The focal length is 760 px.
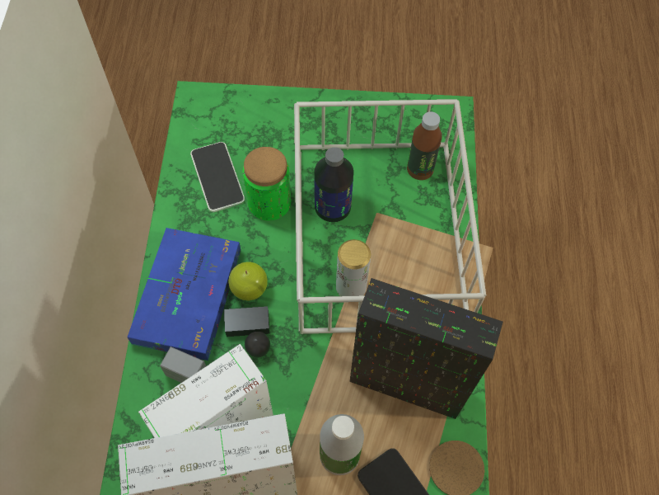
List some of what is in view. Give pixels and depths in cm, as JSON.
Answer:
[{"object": "bottle", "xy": [341, 444], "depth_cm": 104.3}, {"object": "block", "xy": [180, 365], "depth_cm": 119.2}, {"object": "box", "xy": [184, 294], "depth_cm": 126.8}, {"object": "ball", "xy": [257, 344], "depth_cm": 122.3}]

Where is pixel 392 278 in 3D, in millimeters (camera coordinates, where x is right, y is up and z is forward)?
(111, -54, 1325)

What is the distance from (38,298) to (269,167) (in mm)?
442

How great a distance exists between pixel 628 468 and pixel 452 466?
0.847m

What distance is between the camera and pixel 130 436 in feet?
3.914

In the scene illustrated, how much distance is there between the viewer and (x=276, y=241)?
135.7 cm

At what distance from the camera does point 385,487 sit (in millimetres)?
1154

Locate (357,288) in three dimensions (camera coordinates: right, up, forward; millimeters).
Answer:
(46, -68, 1256)

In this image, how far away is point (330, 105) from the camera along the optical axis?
4.348 ft

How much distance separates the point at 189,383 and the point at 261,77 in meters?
1.510

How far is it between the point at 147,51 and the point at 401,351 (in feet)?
5.528

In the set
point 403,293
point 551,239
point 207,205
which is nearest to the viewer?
point 403,293

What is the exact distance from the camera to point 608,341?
195.9cm

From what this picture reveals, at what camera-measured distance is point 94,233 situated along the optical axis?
1521mm

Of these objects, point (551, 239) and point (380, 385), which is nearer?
point (380, 385)

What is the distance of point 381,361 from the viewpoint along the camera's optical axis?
1103 mm

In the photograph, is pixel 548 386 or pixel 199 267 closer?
pixel 199 267

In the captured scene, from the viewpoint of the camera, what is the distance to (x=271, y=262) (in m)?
1.337
